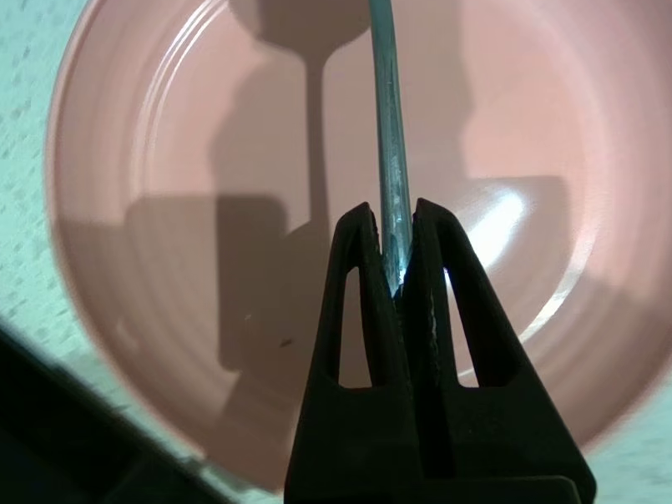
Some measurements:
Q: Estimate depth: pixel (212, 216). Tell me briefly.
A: 17.6 cm or so.
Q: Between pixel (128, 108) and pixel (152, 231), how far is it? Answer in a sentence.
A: That's roughly 3.9 cm.
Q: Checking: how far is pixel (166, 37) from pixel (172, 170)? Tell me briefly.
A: Looks like 4.1 cm.
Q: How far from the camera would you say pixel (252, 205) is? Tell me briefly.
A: Roughly 17.5 cm from the viewpoint.
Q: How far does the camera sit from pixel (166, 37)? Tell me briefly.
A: 17.1 cm from the camera.
